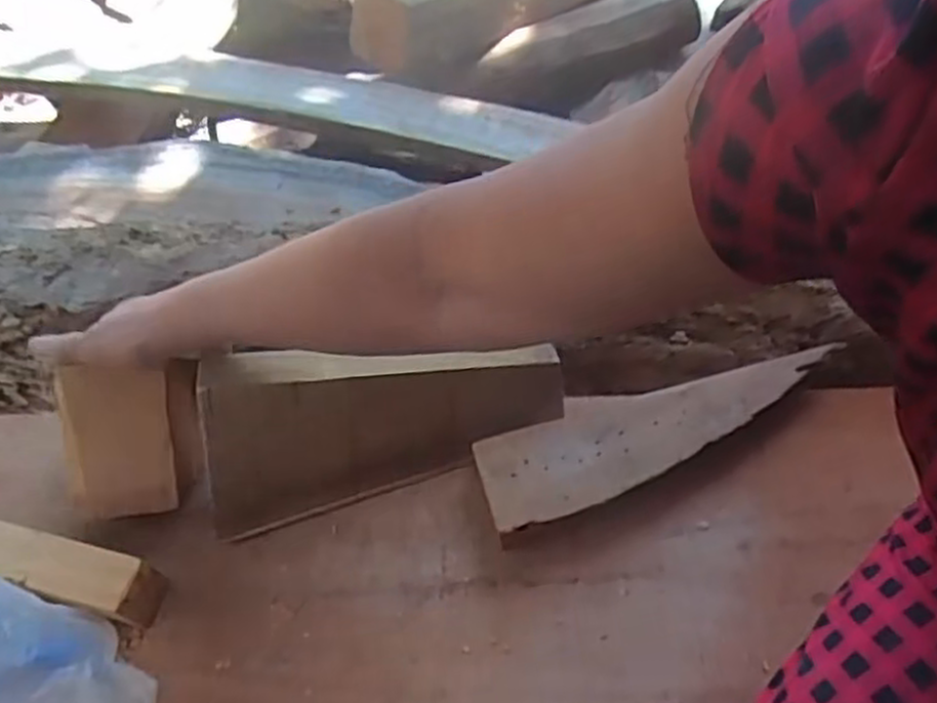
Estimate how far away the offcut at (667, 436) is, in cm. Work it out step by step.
Opposite edges: (482, 485), (844, 345)
True span ≈ 26.2 cm
Span in pixels = √((844 - 482)² + (485 - 345)²) = 388 px
Focal length ≈ 800 px
Depth = focal length × true span / span in pixels = 800 × 26.2 / 388 = 54.0 cm
